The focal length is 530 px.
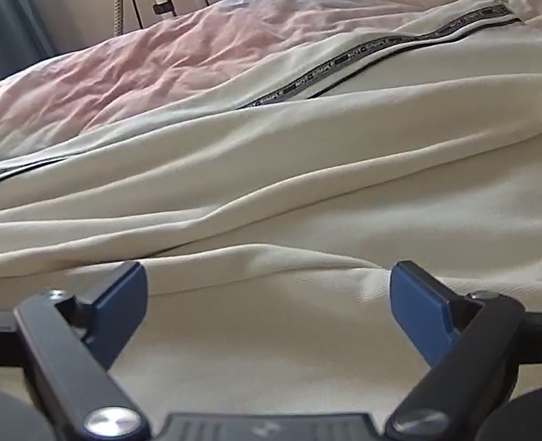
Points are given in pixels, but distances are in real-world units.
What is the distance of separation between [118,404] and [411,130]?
32.2cm

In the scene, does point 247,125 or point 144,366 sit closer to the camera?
point 144,366

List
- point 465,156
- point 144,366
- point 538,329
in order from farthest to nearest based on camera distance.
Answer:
point 465,156 > point 144,366 > point 538,329

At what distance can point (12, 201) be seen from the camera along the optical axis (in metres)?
0.464

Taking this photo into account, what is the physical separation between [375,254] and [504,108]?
14.1 cm

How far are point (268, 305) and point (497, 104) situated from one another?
208 millimetres

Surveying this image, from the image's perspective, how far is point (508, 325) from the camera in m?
0.084

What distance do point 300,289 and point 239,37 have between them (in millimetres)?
415

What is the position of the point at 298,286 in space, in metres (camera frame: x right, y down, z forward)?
(0.015, 0.036, 0.285)

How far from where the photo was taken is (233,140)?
405 mm

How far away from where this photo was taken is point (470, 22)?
0.448 metres

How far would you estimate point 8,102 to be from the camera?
0.645 meters

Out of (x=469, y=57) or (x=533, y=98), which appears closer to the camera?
(x=533, y=98)

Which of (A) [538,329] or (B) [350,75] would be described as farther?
(B) [350,75]

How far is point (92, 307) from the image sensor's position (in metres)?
0.101

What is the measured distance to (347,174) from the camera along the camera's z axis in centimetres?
34.1

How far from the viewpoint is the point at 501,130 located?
0.336m

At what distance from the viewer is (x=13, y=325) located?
0.283 ft

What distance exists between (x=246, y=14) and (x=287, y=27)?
7.4 cm

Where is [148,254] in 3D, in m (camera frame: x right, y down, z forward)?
(-0.081, 0.023, 0.345)

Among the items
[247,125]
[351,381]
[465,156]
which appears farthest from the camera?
[247,125]

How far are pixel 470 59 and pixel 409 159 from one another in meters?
0.149

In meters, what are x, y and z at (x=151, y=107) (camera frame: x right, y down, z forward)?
(-0.133, -0.124, 0.567)
